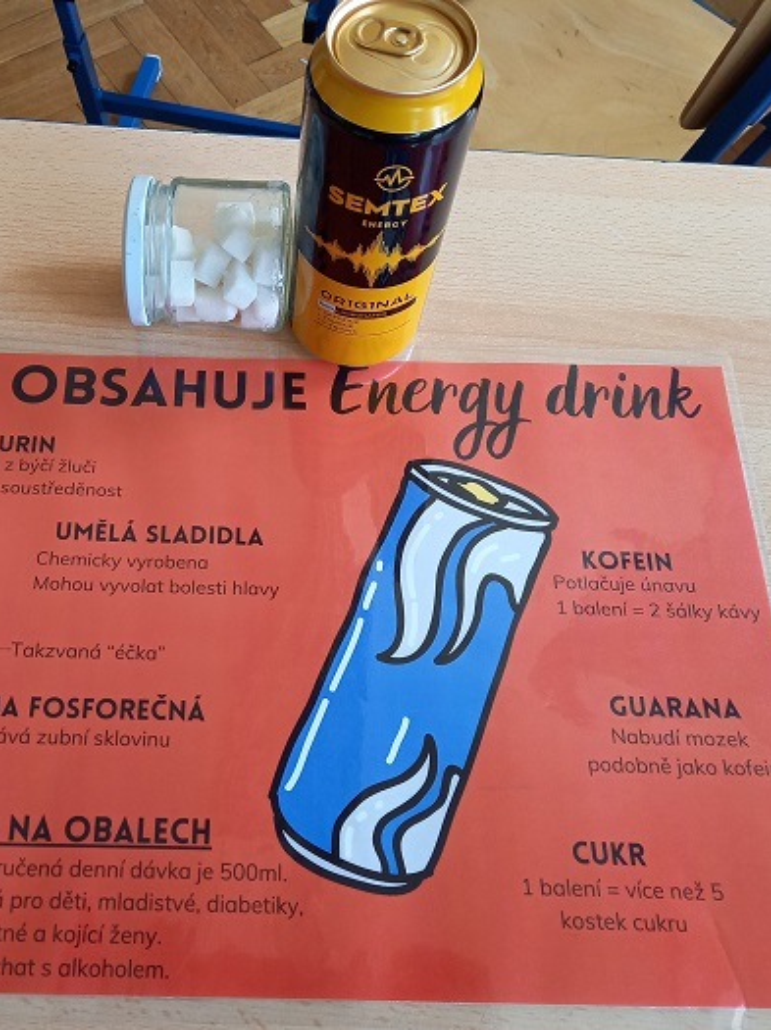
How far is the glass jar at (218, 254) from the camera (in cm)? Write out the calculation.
Edges: (122, 256), (293, 256)
Physical size ≈ 8.2 cm
Apparent size = 293 - 122 = 171 px
Focal length ≈ 990 px
Depth = focal length × physical size / apparent size = 990 × 8.2 / 171 = 47.5 cm
